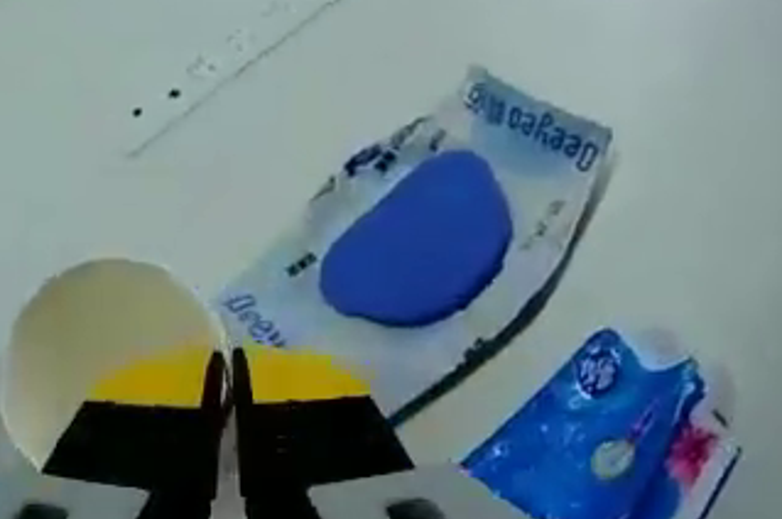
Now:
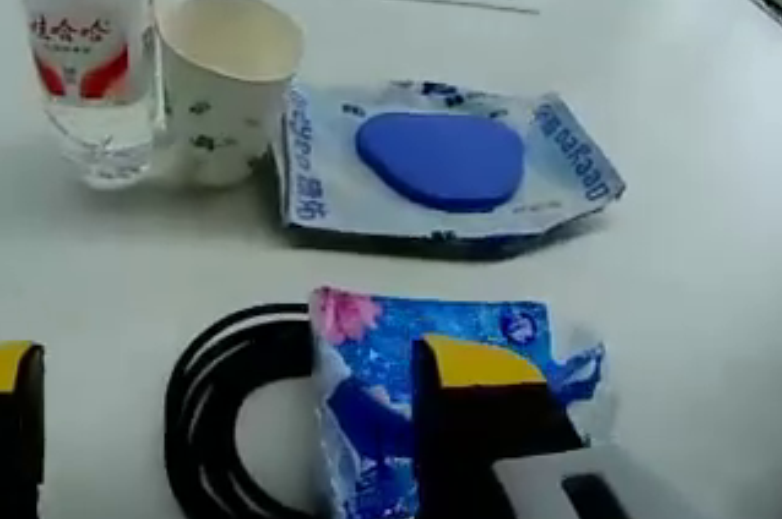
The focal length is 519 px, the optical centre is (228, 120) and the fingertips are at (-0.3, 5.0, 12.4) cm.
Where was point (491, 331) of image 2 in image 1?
[578, 401]
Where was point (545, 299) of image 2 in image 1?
[605, 323]
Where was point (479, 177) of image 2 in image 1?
[469, 239]
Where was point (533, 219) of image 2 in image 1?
[549, 244]
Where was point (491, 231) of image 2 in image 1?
[520, 300]
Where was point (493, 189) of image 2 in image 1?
[491, 242]
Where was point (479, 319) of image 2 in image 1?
[561, 400]
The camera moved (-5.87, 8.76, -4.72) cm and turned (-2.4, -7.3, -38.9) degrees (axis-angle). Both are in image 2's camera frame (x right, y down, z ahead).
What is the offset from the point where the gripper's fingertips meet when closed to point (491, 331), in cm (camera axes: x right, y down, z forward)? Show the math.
In image 1: (578, 401)
Lens distortion: too large to triangulate
Depth ≈ 19.5 cm
Right of the camera ≈ 11.6 cm
Down from the camera ≈ 9.4 cm
From the fingertips = (right, down, depth) − fingertips = (11.6, 9.4, 19.5) − (-0.3, 5.0, 12.4) = (11.9, 4.4, 7.1) cm
If I closed now, would that point be between the fingertips? no
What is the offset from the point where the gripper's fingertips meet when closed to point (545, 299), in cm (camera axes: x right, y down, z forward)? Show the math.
In image 1: (605, 323)
Lens distortion: too large to triangulate
Depth ≈ 21.8 cm
Right of the camera ≈ 16.2 cm
Down from the camera ≈ 9.2 cm
From the fingertips = (right, down, depth) − fingertips = (16.2, 9.2, 21.8) − (-0.3, 5.0, 12.4) = (16.5, 4.2, 9.4) cm
If I closed now, would that point be between the fingertips? no
